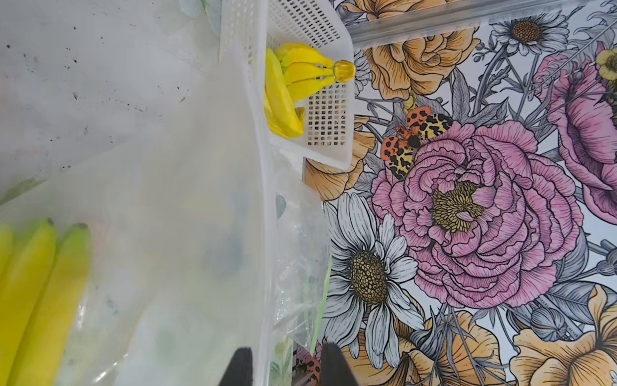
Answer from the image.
* **the spot at (87, 146)/the spot at (448, 115) closer to camera:** spot at (87, 146)
* **range the spot at (609, 371) to the spot at (198, 42) (mm):** 782
* **d(the spot at (337, 40), the spot at (448, 115)) (mm):** 272
* **the spot at (198, 42)/the spot at (603, 310) closer to camera:** spot at (198, 42)
* **the spot at (609, 371) distance from lens (mm):** 565
* **the spot at (337, 40) depth (mm):** 684
* **lens-to-spot at (366, 79) distance (mm):** 789
